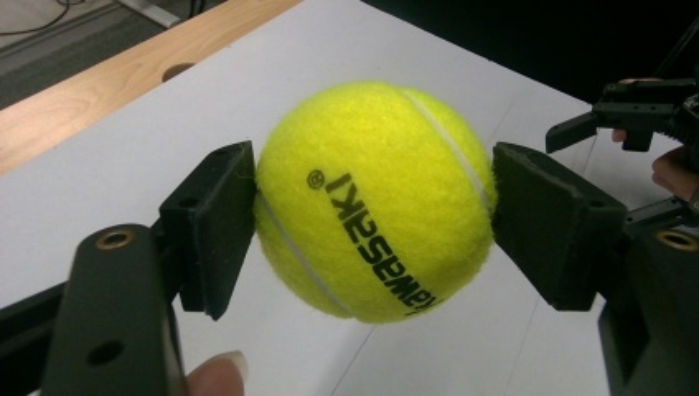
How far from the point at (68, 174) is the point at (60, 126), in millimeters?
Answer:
Approx. 92 millimeters.
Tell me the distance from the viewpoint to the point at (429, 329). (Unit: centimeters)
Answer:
Approx. 24.8 centimeters.
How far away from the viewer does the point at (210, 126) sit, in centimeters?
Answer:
Approx. 33.3 centimeters.
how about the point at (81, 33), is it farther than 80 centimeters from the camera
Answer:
Yes.
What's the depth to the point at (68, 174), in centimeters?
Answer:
Approx. 28.6 centimeters.
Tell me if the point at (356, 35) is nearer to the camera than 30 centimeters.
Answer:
No.
